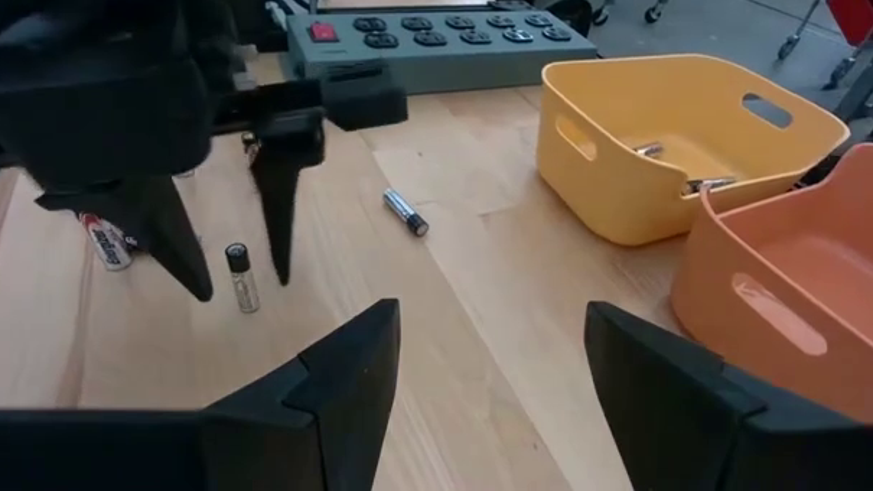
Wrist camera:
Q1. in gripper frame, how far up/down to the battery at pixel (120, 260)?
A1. Move the gripper 1.9 in down.

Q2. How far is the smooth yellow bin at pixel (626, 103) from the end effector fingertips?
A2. The gap is 13.8 in.

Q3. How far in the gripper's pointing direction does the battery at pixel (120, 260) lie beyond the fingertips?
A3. Approx. 5.4 in.

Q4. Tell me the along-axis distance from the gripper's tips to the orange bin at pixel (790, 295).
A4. Approximately 3.2 in.

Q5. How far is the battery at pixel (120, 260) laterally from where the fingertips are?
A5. 7.6 in left, roughly.

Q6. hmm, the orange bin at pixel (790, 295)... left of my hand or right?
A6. Hmm, right.

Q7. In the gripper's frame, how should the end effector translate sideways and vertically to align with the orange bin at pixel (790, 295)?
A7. Shift 5.3 in right and 1.5 in down.

